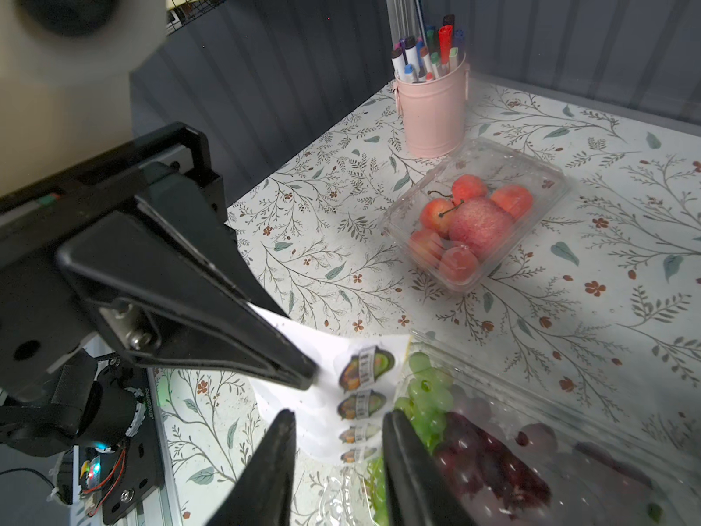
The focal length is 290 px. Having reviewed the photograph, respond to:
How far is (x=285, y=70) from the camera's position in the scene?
0.565 metres

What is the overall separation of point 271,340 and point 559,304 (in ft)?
1.062

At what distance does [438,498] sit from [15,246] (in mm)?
117

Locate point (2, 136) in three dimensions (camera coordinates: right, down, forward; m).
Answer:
(-0.093, -0.031, 0.075)

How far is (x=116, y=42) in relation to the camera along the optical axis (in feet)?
0.202

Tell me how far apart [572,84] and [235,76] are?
0.569m

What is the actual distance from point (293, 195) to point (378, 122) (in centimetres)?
21.4

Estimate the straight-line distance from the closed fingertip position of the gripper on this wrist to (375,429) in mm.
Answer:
25

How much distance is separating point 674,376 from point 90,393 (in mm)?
573

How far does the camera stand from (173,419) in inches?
14.42

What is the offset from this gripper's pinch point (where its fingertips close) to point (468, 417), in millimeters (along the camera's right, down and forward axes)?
(95, 65, 142)

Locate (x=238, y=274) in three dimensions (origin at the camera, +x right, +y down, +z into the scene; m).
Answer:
(-0.038, 0.003, 0.098)

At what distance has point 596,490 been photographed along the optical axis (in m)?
0.193

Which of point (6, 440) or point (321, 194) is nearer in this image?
point (6, 440)

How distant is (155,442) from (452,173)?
505 mm

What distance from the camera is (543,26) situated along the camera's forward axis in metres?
0.462

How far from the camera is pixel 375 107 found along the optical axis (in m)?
0.602

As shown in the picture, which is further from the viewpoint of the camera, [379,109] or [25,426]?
[379,109]

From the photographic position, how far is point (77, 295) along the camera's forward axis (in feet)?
0.292

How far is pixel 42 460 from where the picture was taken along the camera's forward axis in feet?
1.263

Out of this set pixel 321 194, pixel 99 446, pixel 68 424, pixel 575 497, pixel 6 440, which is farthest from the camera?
pixel 321 194

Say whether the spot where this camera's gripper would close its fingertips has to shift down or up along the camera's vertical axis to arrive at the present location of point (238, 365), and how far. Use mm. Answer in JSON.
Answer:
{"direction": "up", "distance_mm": 17}

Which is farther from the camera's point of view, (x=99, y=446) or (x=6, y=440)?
(x=99, y=446)

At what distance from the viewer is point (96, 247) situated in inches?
3.19

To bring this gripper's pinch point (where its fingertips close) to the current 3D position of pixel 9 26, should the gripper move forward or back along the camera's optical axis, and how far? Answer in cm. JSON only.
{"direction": "back", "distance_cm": 4.9}

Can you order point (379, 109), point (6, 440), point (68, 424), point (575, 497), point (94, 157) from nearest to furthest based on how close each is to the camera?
1. point (94, 157)
2. point (575, 497)
3. point (6, 440)
4. point (68, 424)
5. point (379, 109)

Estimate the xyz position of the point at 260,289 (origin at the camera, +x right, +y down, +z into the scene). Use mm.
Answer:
(-31, 8, 100)
